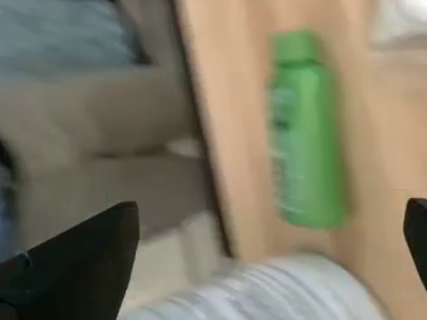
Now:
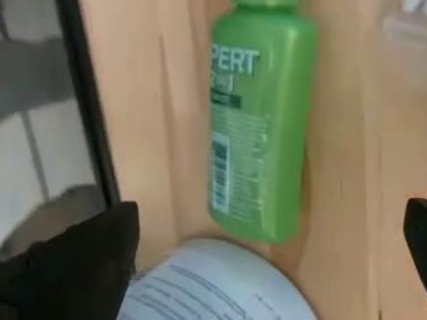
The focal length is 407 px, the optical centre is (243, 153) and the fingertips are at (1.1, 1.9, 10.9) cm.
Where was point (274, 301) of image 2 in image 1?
[335, 284]
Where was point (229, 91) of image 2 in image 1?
[281, 121]
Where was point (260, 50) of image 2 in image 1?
[295, 89]
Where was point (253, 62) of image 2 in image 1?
[292, 98]
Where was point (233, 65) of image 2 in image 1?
[282, 103]
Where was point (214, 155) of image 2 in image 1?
[278, 168]
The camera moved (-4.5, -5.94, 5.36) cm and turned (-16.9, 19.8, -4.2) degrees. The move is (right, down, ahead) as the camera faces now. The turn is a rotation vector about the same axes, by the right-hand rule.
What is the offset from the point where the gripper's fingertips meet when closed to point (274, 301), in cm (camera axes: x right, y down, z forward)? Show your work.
Same point in image 1: (335, 284)
Lens distortion: small
Without the rotation = (335, 284) rotated by (16.9, -19.8, 4.2) degrees = (186, 159)
Disparity in y = 159 - 301 = -142 px
Pixels from centre = 159 - 153 = 6 px
Depth = (focal length * move down - pixels from centre * move ahead) / disparity = (407 * (-5.94) - 6 * 5.36) / (-142) = (-2417.58 - 32.16) / (-142) = -2449.74 / (-142) = 17.3 cm
Right of the camera = (x - centre x) * depth / focal length = (274 - 243) * 17.3 / 407 = 1.3 cm
Down from the camera = (y - centre y) * depth / focal length = (301 - 153) * 17.3 / 407 = 6.3 cm
Offset = (right, down, depth) - fingertips = (1.3, 6.3, 17.3) - (1.1, 1.9, 10.9) = (0.2, 4.4, 6.4) cm
Between the fingers? no
